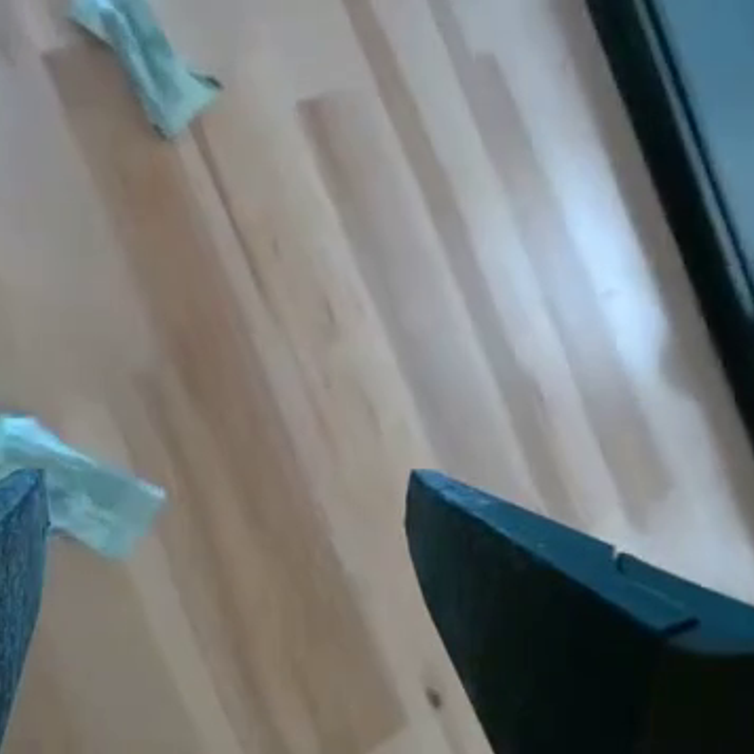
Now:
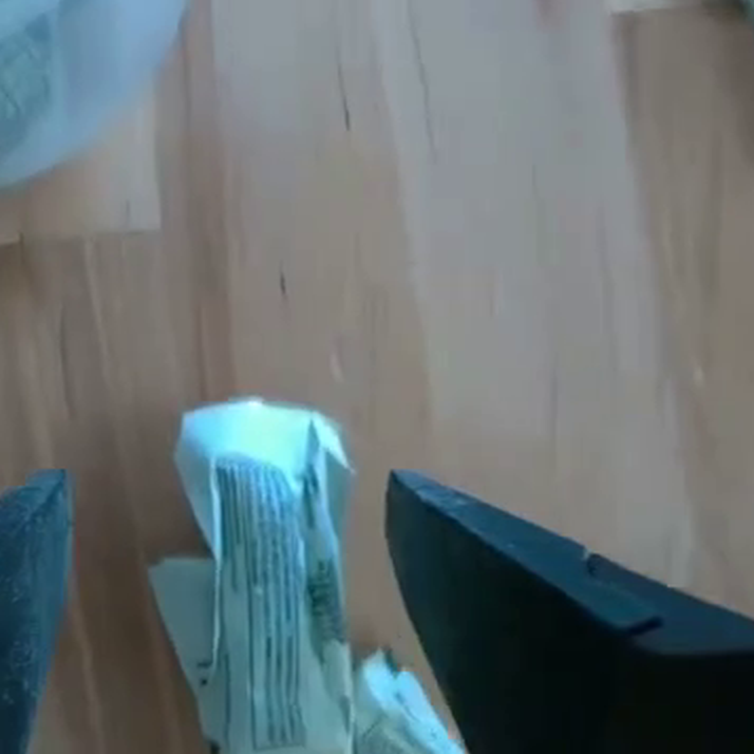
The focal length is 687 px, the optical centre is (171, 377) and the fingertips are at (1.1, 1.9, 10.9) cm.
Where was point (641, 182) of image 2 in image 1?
[78, 143]
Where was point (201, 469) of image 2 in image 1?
out of view
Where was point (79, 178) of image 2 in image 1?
out of view
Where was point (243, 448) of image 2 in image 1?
out of view
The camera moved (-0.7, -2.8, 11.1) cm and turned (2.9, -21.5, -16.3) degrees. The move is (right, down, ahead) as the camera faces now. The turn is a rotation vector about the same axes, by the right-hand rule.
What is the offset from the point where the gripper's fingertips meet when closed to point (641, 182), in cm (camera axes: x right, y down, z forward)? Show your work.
In image 1: (78, 143)
Lens distortion: small
Without the rotation = (78, 143) rotated by (-2.9, 21.5, 16.3) degrees = (403, 193)
Parallax in x = 403 - 641 = -238 px
Pixels from centre = 403 - 171 = 232 px
Depth = (focal length * move right - pixels from centre * move ahead) / parallax = (687 * (-0.7) - 232 * 11.1) / (-238) = (-480.9 - 2575.2) / (-238) = -3056.1 / (-238) = 12.8 cm
Right of the camera = (x - centre x) * depth / focal length = (641 - 171) * 12.8 / 687 = 8.8 cm
Down from the camera = (y - centre y) * depth / focal length = (182 - 377) * 12.8 / 687 = -3.6 cm
From the fingertips = (right, down, depth) - fingertips = (8.8, -3.6, 12.8) - (1.1, 1.9, 10.9) = (7.7, -5.5, 1.9) cm
Between the fingers? no
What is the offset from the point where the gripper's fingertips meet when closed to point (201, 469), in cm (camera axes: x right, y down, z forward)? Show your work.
In image 1: out of view, so can't triangulate
Estimated depth: about 10.8 cm
Right of the camera = (x - centre x) * depth / focal length = (201 - 171) * 10.8 / 687 = 0.5 cm
Down from the camera = (y - centre y) * depth / focal length = (469 - 377) * 10.8 / 687 = 1.4 cm
From the fingertips = (right, down, depth) - fingertips = (0.5, 1.4, 10.8) - (1.1, 1.9, 10.9) = (-0.6, -0.5, -0.1) cm
Between the fingers? yes
